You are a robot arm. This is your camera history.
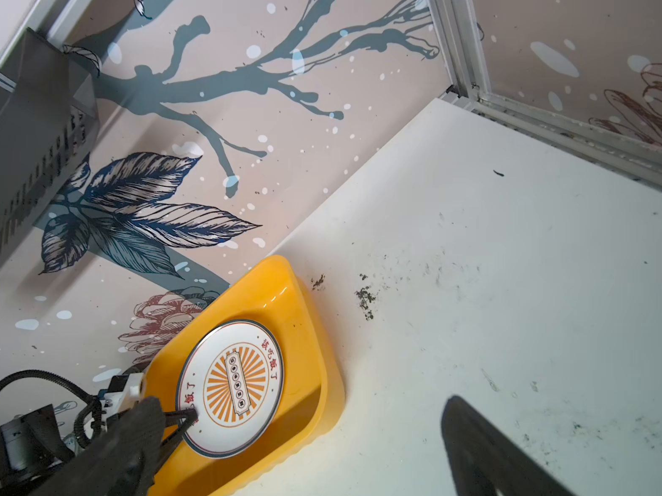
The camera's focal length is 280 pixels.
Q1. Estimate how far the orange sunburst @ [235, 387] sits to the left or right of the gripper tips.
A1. Left 10 centimetres

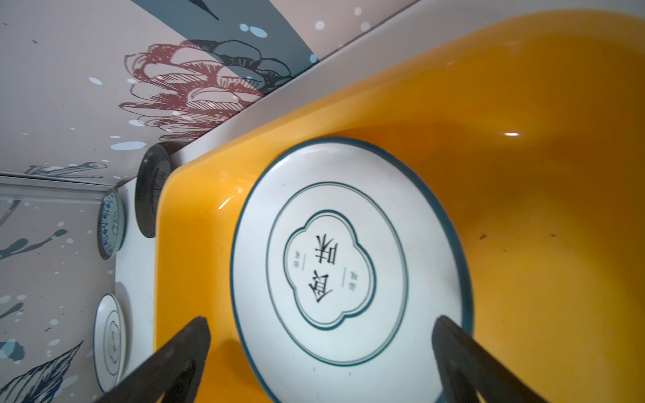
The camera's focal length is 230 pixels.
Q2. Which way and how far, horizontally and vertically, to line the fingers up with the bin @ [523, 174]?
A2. Right 12 centimetres, up 4 centimetres

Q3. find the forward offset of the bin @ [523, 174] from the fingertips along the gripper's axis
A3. 6 centimetres

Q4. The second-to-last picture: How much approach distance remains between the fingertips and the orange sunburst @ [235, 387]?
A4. 24 centimetres

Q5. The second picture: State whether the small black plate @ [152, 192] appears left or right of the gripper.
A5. Left

